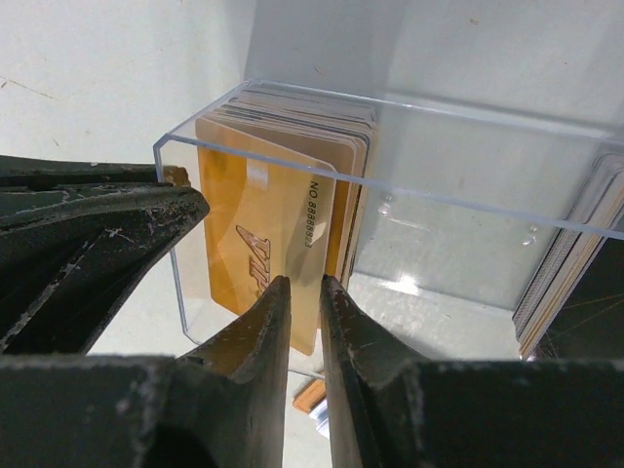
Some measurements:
how much left or right till im lined up with the gold credit card located at (x=269, y=199)
Use cm. Count left as positive.
1.1
If we only count the gripper's forward direction, how far is the gold credit card located at (x=269, y=199) from the fingertips, in cm?
1.3
